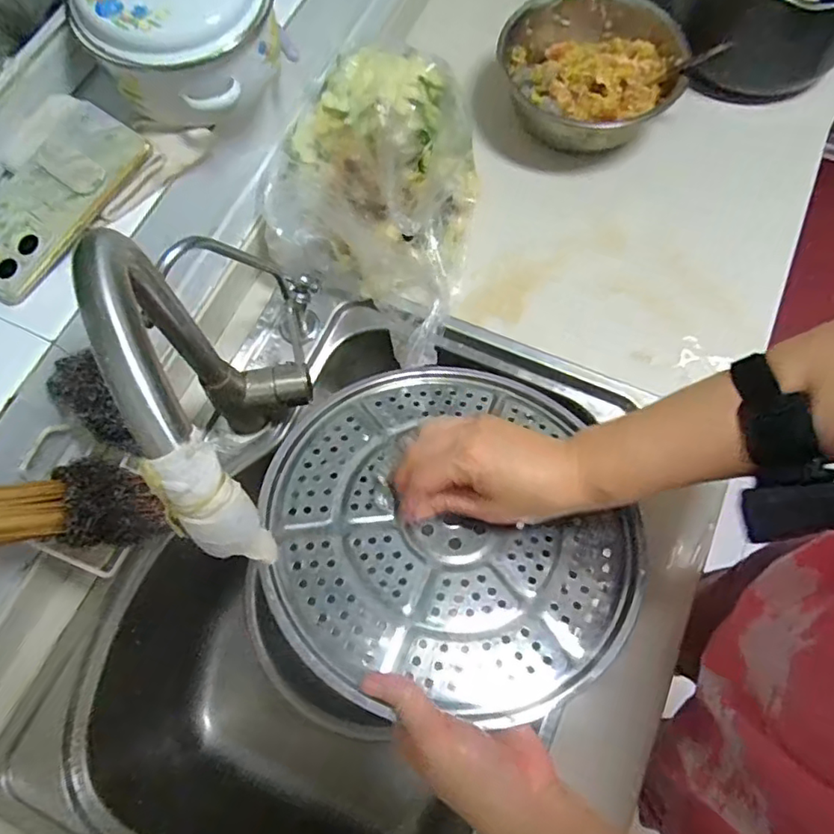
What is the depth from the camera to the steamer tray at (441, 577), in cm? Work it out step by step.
Edges: (258, 572), (643, 572)
Real size parallel to the image plane ≈ 30.0 cm
Size in pixels = 643 - 258 = 385 px
Focal length ≈ 580 px
Depth = focal length · real size / size in pixels = 580 · 30.0 / 385 = 45.2 cm
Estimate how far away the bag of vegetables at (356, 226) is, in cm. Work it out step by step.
Edges: (409, 49), (407, 368)
Real size parallel to the image plane ≈ 35.1 cm
Size in pixels = √((409 - 407)² + (368 - 49)²) = 319 px
Depth = focal length · real size / size in pixels = 580 · 35.1 / 319 = 63.8 cm
